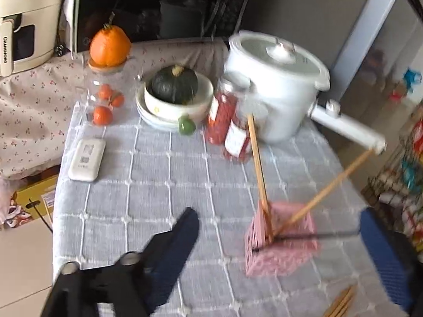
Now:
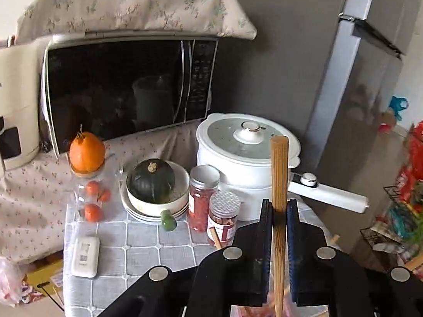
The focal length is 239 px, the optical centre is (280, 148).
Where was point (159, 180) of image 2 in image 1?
[182, 84]
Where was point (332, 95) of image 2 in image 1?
[364, 37]
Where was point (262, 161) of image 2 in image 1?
[296, 75]
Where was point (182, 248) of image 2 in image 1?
[195, 158]
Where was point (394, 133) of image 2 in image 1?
[402, 104]
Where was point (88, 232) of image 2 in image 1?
[93, 136]
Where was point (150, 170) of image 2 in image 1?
[175, 73]
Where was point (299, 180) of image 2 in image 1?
[324, 106]
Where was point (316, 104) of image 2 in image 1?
[346, 43]
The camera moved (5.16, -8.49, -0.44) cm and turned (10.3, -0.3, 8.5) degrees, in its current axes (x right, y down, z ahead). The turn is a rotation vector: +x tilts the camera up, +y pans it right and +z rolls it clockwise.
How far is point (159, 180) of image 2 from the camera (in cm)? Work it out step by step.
Match in image 1: (182, 84)
Lens distortion: too large to triangulate
Depth: about 45.2 cm
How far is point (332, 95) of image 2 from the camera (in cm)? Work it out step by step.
Match in image 1: (364, 37)
Lens distortion: too large to triangulate
Depth: about 63.0 cm
